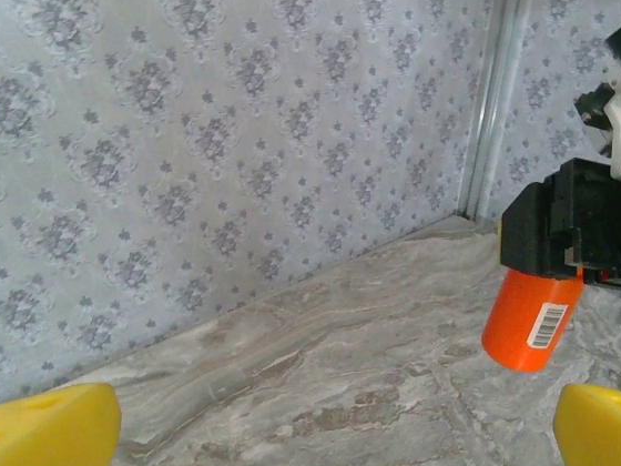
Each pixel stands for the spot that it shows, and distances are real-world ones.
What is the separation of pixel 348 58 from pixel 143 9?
251 mm

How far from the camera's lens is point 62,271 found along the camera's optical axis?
462 millimetres

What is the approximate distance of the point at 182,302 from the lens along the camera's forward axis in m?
0.564

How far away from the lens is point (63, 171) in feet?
1.394

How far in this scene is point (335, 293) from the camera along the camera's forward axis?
24.23 inches

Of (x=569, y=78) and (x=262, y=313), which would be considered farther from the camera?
(x=569, y=78)

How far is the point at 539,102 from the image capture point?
67.4 cm

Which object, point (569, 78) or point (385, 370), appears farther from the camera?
point (569, 78)

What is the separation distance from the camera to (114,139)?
0.439 m

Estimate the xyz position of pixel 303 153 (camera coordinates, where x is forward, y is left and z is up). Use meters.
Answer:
(0.577, 0.009, 0.104)

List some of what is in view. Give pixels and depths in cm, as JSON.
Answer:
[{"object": "marble-patterned tabletop", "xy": [336, 411], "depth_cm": 44.9}, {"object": "corner post", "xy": [489, 100], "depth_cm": 72.5}, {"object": "paper barcode label", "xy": [548, 324], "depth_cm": 30.1}]

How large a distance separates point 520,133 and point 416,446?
545 mm

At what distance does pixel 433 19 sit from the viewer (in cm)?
60.7

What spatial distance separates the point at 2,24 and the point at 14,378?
35.4 cm

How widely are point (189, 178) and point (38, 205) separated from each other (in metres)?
0.149

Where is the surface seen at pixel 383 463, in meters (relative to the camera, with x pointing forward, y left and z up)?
(0.399, -0.068, -0.217)

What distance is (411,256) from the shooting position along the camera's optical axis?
2.258ft

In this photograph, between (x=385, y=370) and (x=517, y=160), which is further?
(x=517, y=160)
